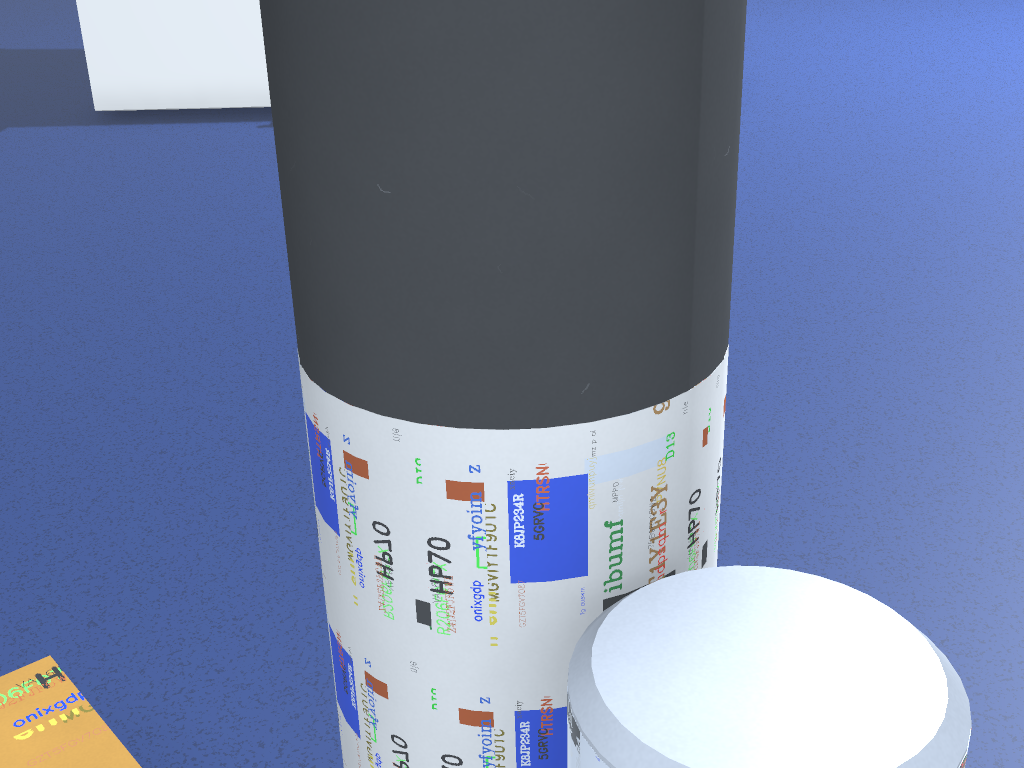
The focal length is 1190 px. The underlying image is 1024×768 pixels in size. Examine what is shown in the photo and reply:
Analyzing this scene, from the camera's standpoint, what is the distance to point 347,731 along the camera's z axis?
0.866ft

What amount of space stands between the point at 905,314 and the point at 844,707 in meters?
0.512

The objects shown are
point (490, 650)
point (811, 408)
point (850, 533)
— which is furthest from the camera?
point (811, 408)

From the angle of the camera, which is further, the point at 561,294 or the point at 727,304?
the point at 727,304

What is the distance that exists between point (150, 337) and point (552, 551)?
494mm

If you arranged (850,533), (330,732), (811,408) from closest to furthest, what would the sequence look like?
1. (330,732)
2. (850,533)
3. (811,408)

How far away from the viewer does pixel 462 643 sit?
22.7cm

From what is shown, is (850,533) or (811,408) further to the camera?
(811,408)

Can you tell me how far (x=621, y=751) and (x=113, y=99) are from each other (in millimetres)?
1130

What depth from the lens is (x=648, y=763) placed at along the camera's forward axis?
0.180 m

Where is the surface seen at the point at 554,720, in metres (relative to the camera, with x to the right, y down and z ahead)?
(0.008, 0.066, 0.234)

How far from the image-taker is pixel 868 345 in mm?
625

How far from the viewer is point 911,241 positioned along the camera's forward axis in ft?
2.555

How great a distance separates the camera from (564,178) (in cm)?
18.9

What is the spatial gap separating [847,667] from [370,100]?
4.75 inches

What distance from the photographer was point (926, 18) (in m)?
1.663

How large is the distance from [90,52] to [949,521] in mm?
983

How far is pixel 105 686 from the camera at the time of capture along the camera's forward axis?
38.8 cm

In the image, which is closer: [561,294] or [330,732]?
[561,294]

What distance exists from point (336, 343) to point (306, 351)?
0.014 metres

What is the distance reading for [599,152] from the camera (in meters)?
0.189

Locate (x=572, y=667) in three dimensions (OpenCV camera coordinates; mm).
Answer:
(10, 49, 204)

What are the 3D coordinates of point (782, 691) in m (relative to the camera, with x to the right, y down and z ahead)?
(0.044, 0.050, 0.192)
